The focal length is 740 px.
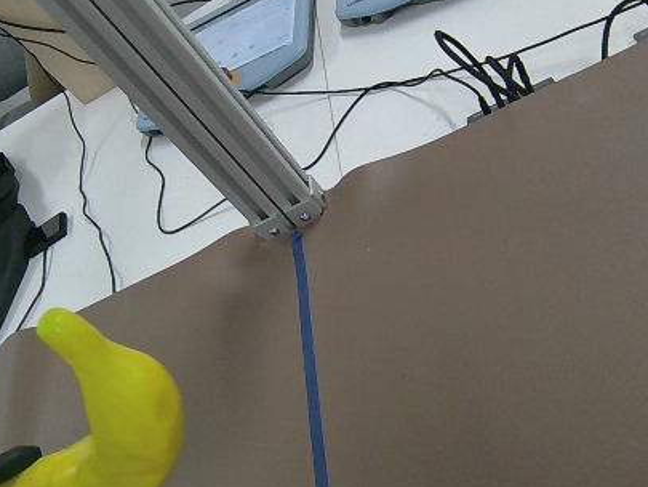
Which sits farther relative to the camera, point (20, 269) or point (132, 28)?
point (20, 269)

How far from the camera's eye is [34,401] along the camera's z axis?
0.728 m

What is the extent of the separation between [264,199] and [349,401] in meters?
0.199

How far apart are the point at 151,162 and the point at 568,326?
2.453 feet

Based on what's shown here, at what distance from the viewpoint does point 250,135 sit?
59.2 cm

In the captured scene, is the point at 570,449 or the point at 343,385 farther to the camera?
the point at 343,385

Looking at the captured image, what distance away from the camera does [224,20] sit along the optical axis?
1.146m

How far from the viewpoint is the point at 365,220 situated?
2.086 feet

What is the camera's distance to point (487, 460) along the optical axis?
1.520 ft

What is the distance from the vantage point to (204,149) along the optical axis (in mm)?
597

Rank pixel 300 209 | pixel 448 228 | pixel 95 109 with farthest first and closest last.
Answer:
pixel 95 109
pixel 300 209
pixel 448 228

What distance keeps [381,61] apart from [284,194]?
0.359 m

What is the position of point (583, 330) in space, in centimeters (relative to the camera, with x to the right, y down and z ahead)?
(16.8, 5.7, 48.0)

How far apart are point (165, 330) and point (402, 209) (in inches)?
9.82

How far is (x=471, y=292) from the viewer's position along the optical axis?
0.540 m

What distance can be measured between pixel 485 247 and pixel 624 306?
0.377 feet

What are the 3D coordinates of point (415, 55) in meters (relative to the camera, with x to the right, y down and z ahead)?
(0.111, -0.229, 0.905)

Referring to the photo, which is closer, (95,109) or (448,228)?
(448,228)

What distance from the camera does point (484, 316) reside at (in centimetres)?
52.3

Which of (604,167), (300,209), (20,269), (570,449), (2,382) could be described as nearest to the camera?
(570,449)

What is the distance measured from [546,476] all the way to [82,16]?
419 millimetres

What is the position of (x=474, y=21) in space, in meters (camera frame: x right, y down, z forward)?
(0.178, -0.262, 0.883)

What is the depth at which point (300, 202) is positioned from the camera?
650 millimetres
